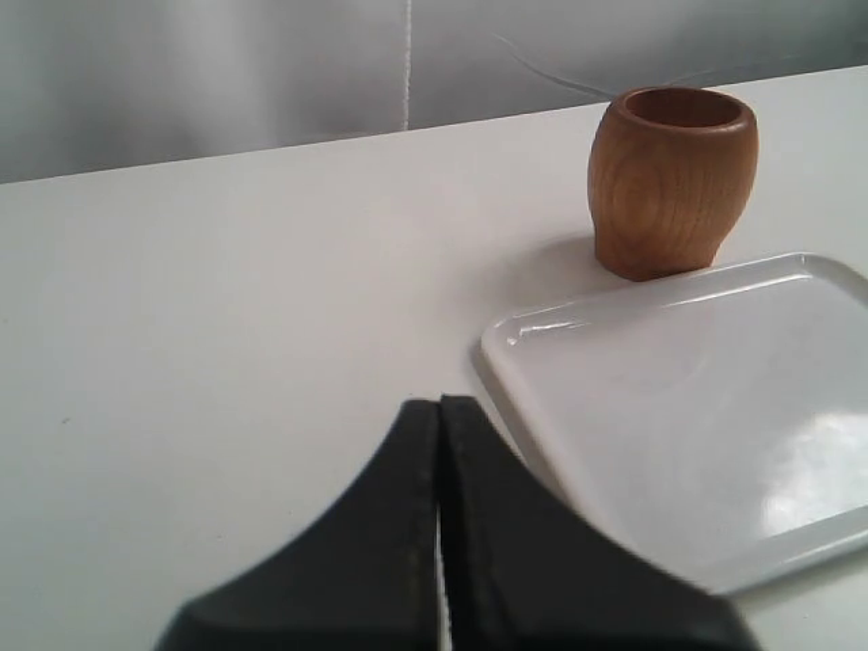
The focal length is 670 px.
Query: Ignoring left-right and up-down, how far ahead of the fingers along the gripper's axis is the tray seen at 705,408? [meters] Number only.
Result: 0.191
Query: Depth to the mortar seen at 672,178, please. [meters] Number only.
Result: 0.359
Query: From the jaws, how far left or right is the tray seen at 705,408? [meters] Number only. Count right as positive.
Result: +0.134
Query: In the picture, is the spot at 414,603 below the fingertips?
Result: yes
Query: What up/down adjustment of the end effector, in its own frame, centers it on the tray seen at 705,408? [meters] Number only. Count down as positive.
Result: +0.098
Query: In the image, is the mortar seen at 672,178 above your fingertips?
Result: yes
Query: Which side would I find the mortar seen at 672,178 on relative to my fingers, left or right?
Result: right
